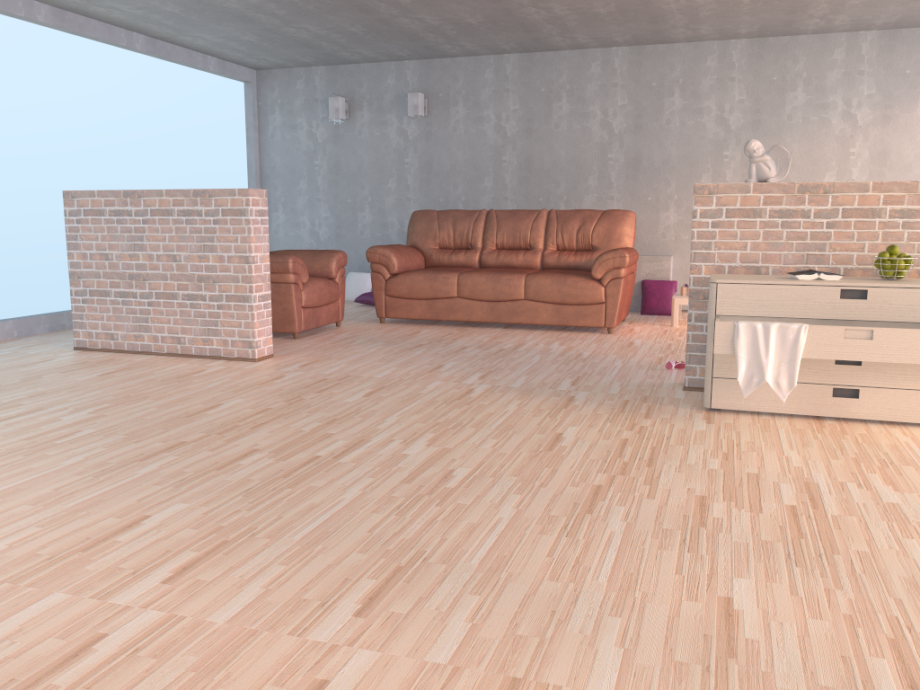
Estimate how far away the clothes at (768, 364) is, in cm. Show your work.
Edges: (784, 322), (784, 402)
Real size ≈ 33.8 cm
Apparent size = 402 - 322 = 80 px
Focal length ≈ 800 px
Depth = focal length × real size / apparent size = 800 × 33.8 / 80 = 338.0 cm
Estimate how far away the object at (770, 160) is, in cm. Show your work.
Edges: (745, 155), (789, 155)
Real size ≈ 22.0 cm
Apparent size = 789 - 745 = 44 px
Depth = focal length × real size / apparent size = 800 × 22.0 / 44 = 400.0 cm
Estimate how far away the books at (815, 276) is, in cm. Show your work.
Edges: (789, 274), (842, 275)
Real size ≈ 24.0 cm
Apparent size = √((842 - 789)² + (275 - 274)²) = 53 px
Depth = focal length × real size / apparent size = 800 × 24.0 / 53 = 362.3 cm
